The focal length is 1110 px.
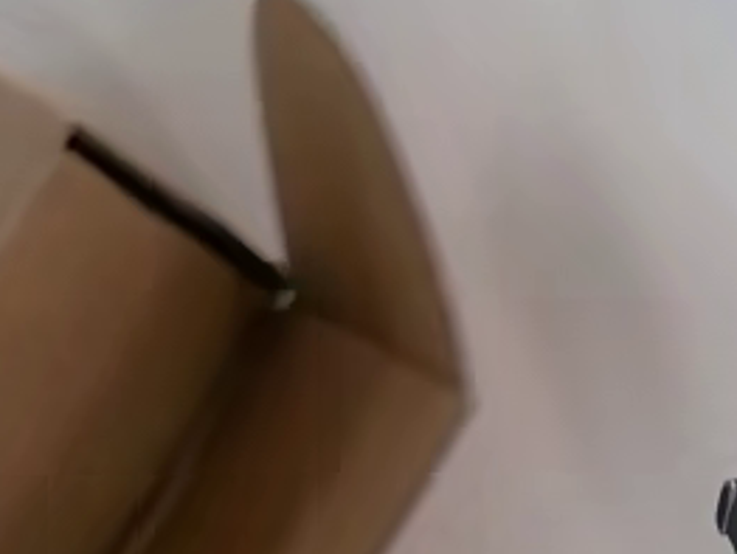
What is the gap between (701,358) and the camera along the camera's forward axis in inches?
5.29

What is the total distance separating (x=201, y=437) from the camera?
15.4 cm

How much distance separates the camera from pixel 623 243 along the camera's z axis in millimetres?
145

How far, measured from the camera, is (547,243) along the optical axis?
0.482ft

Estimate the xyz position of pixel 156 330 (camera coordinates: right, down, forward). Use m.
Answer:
(-0.027, 0.007, 0.141)

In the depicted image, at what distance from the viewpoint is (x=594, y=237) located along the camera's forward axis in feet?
0.479

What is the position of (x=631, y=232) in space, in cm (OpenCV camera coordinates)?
(3.3, -0.5, 14.5)

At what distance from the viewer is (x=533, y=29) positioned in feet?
0.531

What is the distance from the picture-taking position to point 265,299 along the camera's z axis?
0.509 feet

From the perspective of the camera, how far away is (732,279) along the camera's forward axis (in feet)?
0.458

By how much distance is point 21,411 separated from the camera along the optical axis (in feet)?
0.417

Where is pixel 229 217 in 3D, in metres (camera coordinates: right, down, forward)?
(-0.021, -0.009, 0.168)
